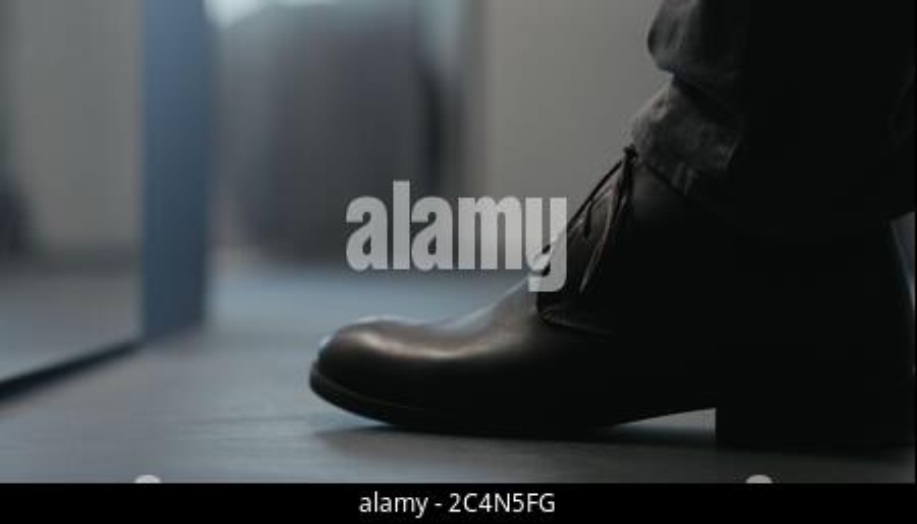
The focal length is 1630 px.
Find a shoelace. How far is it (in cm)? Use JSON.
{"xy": [614, 215], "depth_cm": 82.2}
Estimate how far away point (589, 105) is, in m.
0.947
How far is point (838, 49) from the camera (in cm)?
74.4
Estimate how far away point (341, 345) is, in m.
0.882
